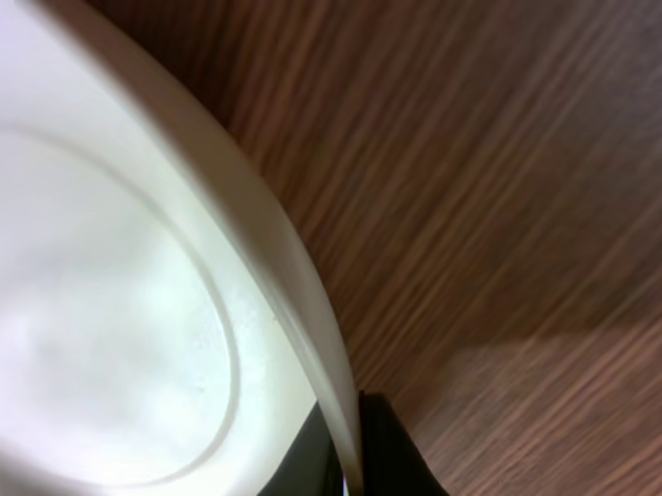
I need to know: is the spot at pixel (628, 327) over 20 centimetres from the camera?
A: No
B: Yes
A: No
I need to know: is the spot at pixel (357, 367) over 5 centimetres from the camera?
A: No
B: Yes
B: Yes
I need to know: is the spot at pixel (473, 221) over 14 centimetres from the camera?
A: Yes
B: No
B: No
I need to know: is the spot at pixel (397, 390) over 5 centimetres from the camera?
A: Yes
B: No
A: Yes
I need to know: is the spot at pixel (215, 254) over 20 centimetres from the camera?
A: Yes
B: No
B: No
